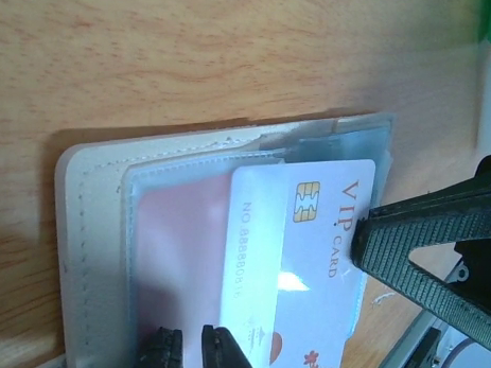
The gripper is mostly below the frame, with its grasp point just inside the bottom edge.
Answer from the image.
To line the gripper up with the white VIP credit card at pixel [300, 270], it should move 31 millimeters to the right and 2 millimeters up.
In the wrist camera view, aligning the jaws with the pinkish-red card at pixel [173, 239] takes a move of 4 millimeters to the left and 27 millimeters up.
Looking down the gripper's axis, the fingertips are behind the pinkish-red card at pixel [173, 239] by 5 millimeters.
